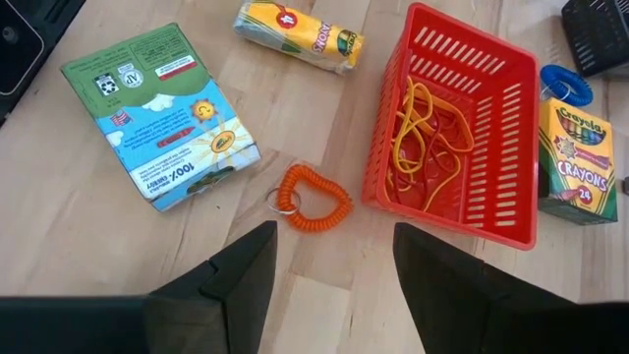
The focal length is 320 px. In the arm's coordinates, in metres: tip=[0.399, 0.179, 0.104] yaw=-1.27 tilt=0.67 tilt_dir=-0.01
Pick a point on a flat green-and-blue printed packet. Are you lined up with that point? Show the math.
Flat green-and-blue printed packet: at (162, 113)
Spot straight below the gripper: (286, 251)
Gap right in the image: about -0.083 m
Gap up in the image: about 0.078 m
Image right, in the arm's axes = (cos(yaw), sin(yaw)) = (cos(-1.27), sin(-1.27)) = (0.296, -0.955)
Image up, in the arm's axes = (-sin(yaw), cos(yaw)) = (0.955, 0.296)
Move = gap right * image right + gap up * image up = -0.083 * (0.296, -0.955) + 0.078 * (0.955, 0.296) = (0.050, 0.102) m
Target = tip + move = (0.399, 0.179) + (0.050, 0.102) = (0.449, 0.281) m
Distance to move = sqrt(0.050^2 + 0.102^2) = 0.114 m
Lined up (within 0.02 m)? 0.114 >= 0.02, so no
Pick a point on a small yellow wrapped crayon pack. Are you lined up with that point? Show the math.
Small yellow wrapped crayon pack: at (300, 34)
Spot straight below the gripper: (286, 251)
Gap right in the image: about 0.001 m
Gap up in the image: about 0.152 m
Image right, in the arm's axes = (cos(yaw), sin(yaw)) = (cos(-1.27), sin(-1.27)) = (0.296, -0.955)
Image up, in the arm's axes = (-sin(yaw), cos(yaw)) = (0.955, 0.296)
Move = gap right * image right + gap up * image up = 0.001 * (0.296, -0.955) + 0.152 * (0.955, 0.296) = (0.145, 0.044) m
Target = tip + move = (0.399, 0.179) + (0.145, 0.044) = (0.544, 0.223) m
Distance to move = sqrt(0.145^2 + 0.044^2) = 0.152 m
Lined up (within 0.02 m)? 0.152 >= 0.02, so no
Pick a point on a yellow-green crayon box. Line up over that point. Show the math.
Yellow-green crayon box: at (582, 162)
Spot straight below the gripper: (286, 251)
Gap right in the image: about 0.252 m
Gap up in the image: about 0.077 m
Image right, in the arm's axes = (cos(yaw), sin(yaw)) = (cos(-1.27), sin(-1.27)) = (0.296, -0.955)
Image up, in the arm's axes = (-sin(yaw), cos(yaw)) = (0.955, 0.296)
Move = gap right * image right + gap up * image up = 0.252 * (0.296, -0.955) + 0.077 * (0.955, 0.296) = (0.148, -0.218) m
Target = tip + move = (0.399, 0.179) + (0.148, -0.218) = (0.547, -0.039) m
Distance to move = sqrt(0.148^2 + (-0.218)^2) = 0.263 m
Already lined up (within 0.02 m)? 0.263 >= 0.02, so no
